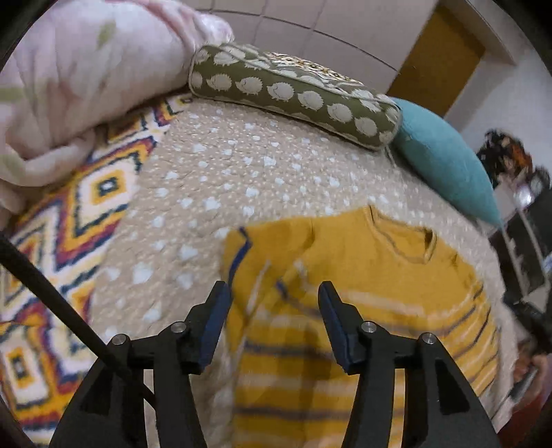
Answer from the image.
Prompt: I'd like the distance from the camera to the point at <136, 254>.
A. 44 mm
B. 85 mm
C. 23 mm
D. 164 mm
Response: D.

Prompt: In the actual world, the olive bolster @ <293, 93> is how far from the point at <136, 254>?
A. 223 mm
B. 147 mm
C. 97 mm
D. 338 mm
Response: D.

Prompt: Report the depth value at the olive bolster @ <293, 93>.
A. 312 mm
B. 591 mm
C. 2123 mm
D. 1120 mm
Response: A.

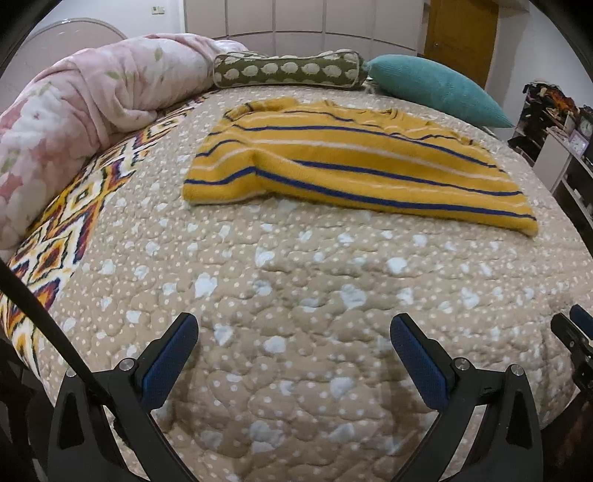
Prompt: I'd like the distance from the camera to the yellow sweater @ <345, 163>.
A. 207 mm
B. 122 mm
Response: A.

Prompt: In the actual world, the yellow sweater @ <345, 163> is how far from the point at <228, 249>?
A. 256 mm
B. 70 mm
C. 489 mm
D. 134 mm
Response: D.

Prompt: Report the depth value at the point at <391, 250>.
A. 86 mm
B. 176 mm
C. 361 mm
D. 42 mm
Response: B.

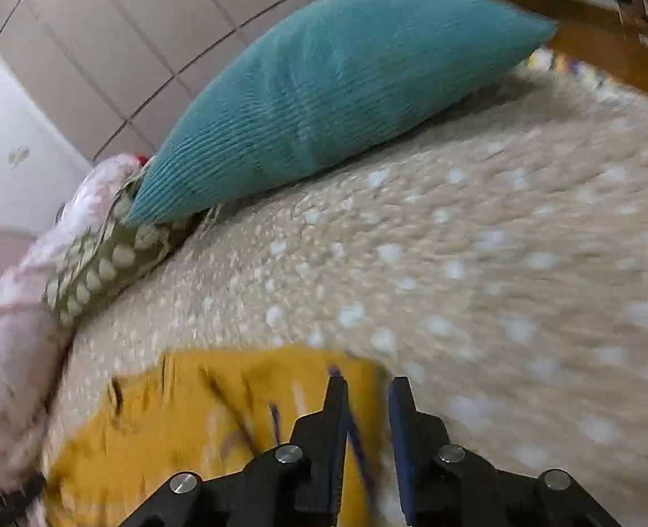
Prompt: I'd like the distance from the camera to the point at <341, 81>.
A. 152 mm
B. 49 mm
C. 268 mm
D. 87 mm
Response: C.

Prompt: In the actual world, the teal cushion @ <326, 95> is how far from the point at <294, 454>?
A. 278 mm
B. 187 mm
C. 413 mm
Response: A.

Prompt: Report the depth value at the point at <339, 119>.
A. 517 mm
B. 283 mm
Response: B.

